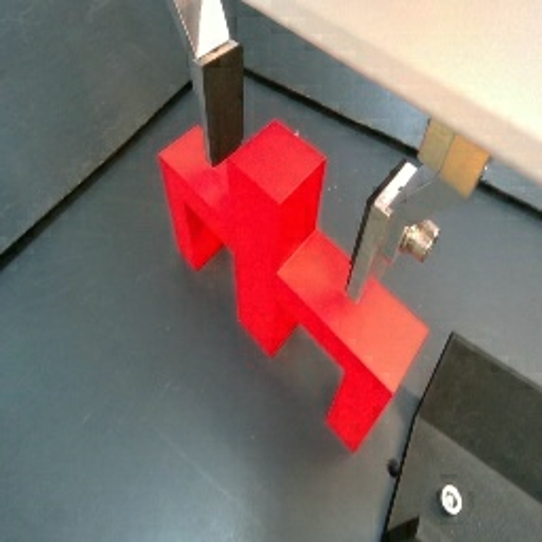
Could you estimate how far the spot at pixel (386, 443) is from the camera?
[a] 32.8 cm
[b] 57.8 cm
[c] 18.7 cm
c
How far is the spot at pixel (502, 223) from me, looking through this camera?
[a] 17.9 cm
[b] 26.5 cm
b
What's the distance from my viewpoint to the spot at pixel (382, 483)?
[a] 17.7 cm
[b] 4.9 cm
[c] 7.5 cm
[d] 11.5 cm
a
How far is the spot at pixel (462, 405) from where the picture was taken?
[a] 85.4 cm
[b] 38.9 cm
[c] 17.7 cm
c
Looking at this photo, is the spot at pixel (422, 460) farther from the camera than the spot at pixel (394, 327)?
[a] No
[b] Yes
b
